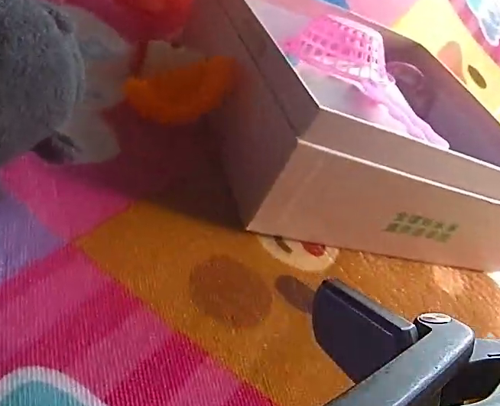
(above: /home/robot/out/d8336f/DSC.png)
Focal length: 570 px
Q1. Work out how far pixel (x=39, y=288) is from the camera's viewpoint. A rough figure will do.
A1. 0.19 m

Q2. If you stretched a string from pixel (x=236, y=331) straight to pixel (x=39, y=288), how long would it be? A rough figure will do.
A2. 0.08 m

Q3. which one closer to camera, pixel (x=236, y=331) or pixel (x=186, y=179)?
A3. pixel (x=236, y=331)

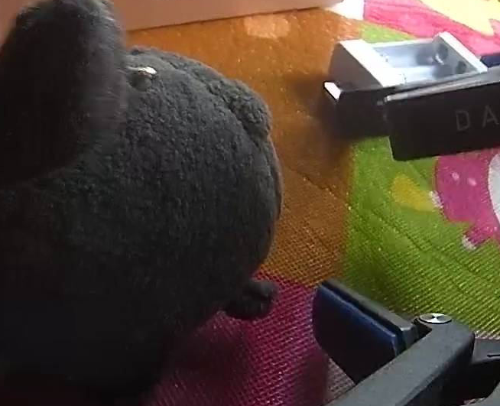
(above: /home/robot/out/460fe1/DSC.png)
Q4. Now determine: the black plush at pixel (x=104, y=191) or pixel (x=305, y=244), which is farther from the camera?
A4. pixel (x=305, y=244)

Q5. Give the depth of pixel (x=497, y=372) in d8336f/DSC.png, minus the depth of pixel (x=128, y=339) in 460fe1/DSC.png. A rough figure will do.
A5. -0.02 m

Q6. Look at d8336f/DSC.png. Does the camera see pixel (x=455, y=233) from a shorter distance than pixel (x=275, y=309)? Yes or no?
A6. no

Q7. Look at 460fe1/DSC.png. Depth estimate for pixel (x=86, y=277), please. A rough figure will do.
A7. 0.11 m

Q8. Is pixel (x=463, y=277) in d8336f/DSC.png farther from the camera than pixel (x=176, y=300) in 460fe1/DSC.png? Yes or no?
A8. yes

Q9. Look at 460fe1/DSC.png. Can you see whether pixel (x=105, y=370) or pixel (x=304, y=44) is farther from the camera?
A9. pixel (x=304, y=44)

